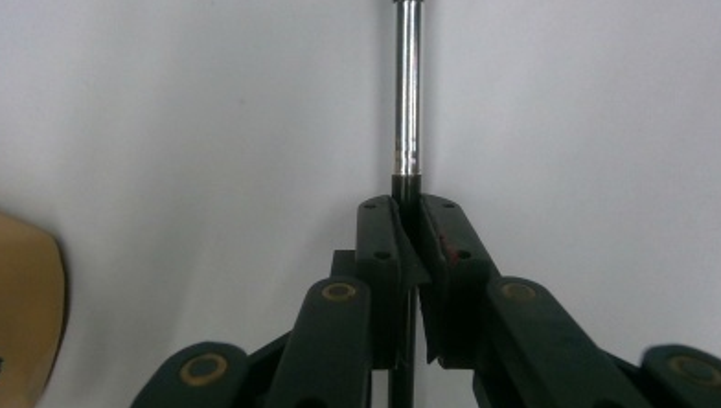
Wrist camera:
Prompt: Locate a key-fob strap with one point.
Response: Not in the image.

Prompt: Along the viewing direction, how far away is pixel column 76, row 124?
Response: 110 millimeters.

